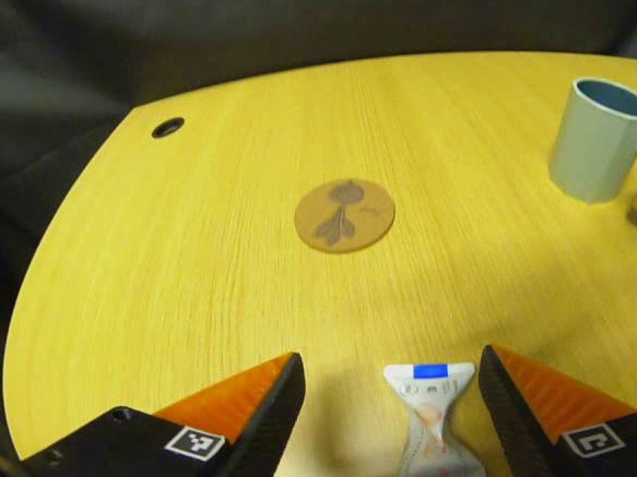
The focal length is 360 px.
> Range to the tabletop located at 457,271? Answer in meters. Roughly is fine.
0.21 m
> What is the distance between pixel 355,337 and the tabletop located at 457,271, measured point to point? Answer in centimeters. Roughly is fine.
8 cm
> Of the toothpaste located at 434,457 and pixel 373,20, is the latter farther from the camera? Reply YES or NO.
YES
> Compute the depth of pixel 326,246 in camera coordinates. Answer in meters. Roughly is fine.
0.25 m
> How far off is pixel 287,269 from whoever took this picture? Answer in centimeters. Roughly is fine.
25 cm
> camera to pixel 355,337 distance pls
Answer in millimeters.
201 mm
